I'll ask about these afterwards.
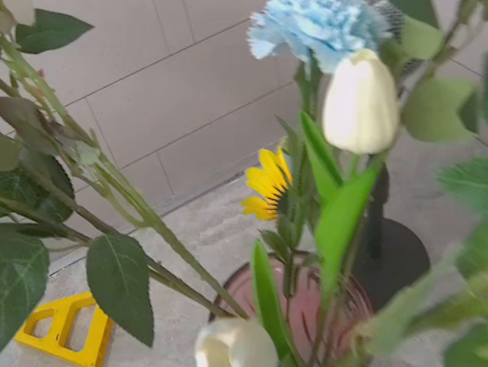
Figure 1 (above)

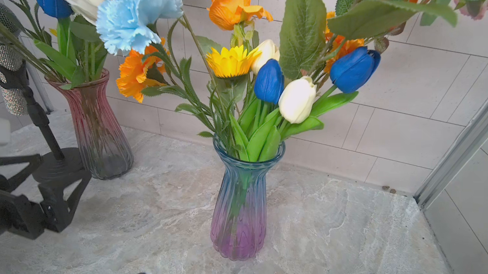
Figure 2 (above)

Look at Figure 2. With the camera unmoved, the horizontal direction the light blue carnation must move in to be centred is right.
